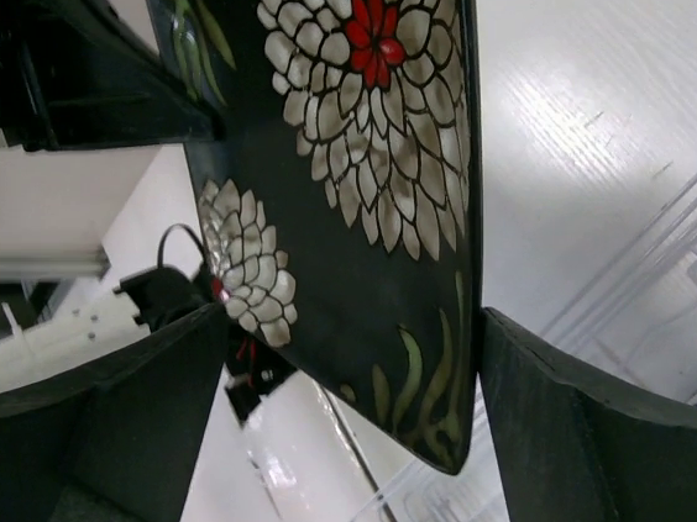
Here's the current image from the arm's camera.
What's the depth to the plate located at <357, 145> in inches? Tell me briefly. Close to 6.6 inches.
Relative to the camera, is the spot at pixel <408, 194> nearer than the spot at pixel <268, 42>? yes
At what distance from the camera does the spot at pixel <270, 458> appear in inches? Tell me briefly. About 22.9 inches from the camera.
depth check: the spot at pixel <291, 295> vs the spot at pixel <676, 322>, which is farther
Tell me briefly. The spot at pixel <676, 322> sits farther back.
Distance between the spot at pixel <676, 322> and the plate located at <357, 145> please
Give it in inches. Tell me briefly. Straight line: 11.7 inches.
